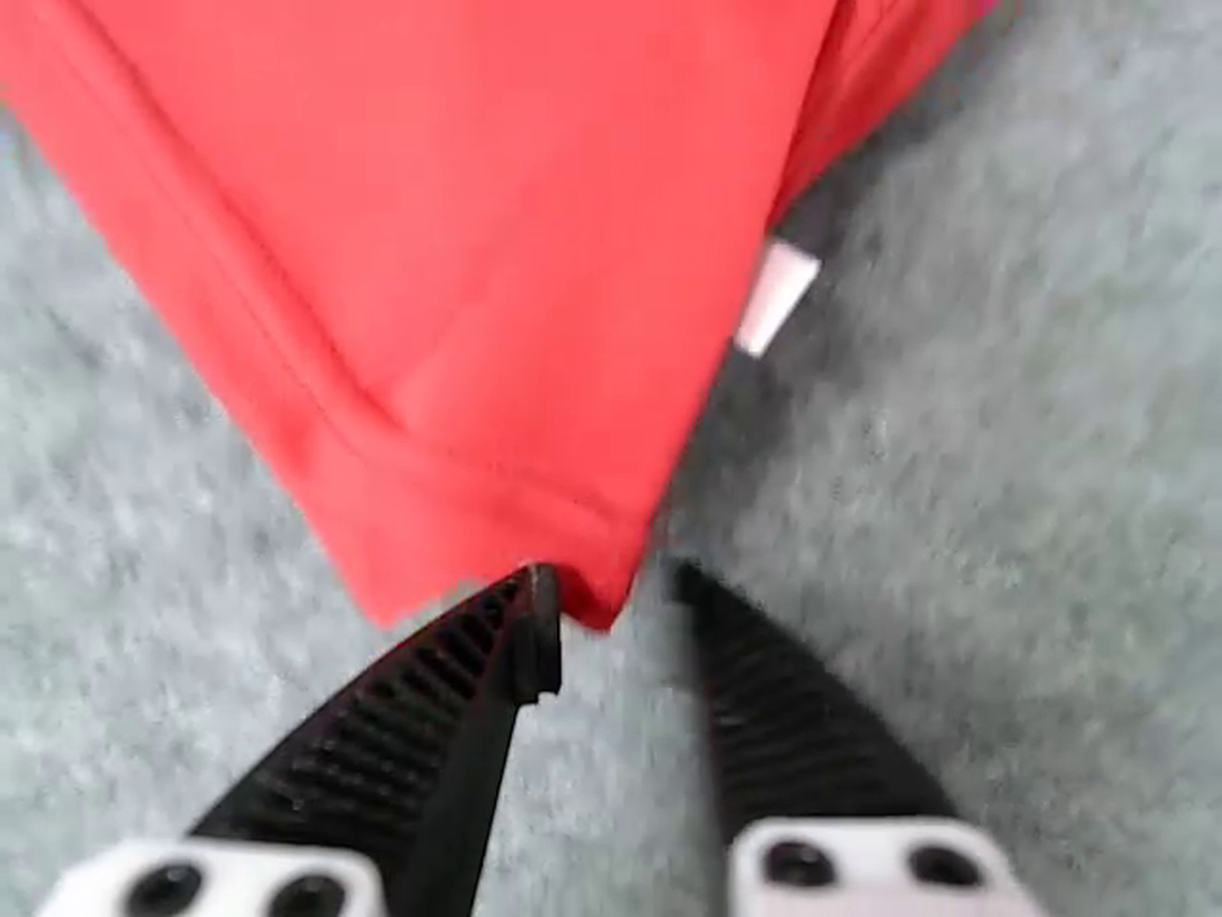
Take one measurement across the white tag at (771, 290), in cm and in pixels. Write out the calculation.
Physical span ≈ 1.5 cm
Edge pixels: (737, 342), (799, 250)
Apparent span = √((799 - 737)² + (342 - 250)²) = 111 px
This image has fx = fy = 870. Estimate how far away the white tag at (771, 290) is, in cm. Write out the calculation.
Distance = focal length · physical span / apparent span = 870 · 1.5 / 111 = 11.8 cm
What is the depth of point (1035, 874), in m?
0.153
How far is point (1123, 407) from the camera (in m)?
0.147
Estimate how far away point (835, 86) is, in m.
0.123
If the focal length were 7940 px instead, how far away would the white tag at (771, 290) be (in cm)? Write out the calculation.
Distance = focal length · physical span / apparent span = 7940 · 1.5 / 111 = 107.3 cm
